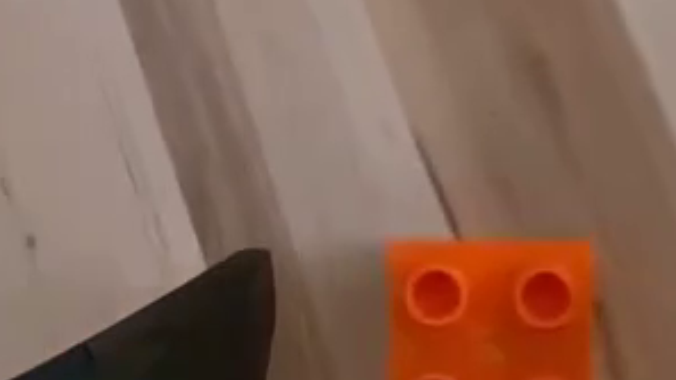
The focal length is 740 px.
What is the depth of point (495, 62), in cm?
13.5
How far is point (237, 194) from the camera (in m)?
0.136
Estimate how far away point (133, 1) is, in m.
0.141
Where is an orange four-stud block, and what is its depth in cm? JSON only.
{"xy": [492, 344], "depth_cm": 10.9}
